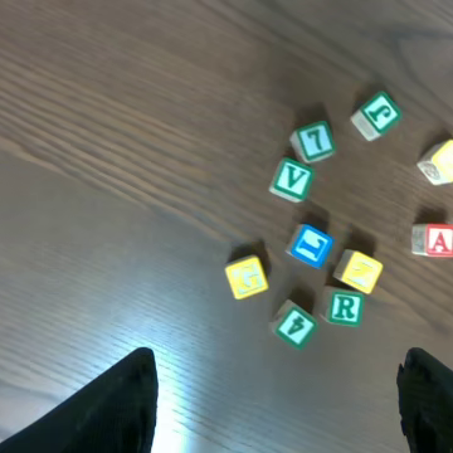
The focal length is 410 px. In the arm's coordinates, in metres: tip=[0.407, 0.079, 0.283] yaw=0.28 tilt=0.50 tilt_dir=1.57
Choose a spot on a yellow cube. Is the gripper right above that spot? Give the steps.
Yellow cube: at (244, 269)
Spot straight below the gripper: (226, 272)
Offset right in the picture ~ 0.015 m
Offset up in the picture ~ 0.003 m
Picture right, in the arm's axes = (cos(yaw), sin(yaw)) = (cos(0.28), sin(0.28)) = (0.961, 0.276)
Picture up, in the arm's axes = (-sin(yaw), cos(yaw)) = (-0.276, 0.961)
Move = offset right * picture right + offset up * picture up = 0.015 * (0.961, 0.276) + 0.003 * (-0.276, 0.961) = (0.014, 0.007) m
New position = tip + move = (0.407, 0.079) + (0.014, 0.007) = (0.421, 0.086) m
Length of the move = sqrt(0.014**2 + 0.007**2) = 0.016 m
Lined up (within 0.02 m)? 0.016 < 0.02, so yes
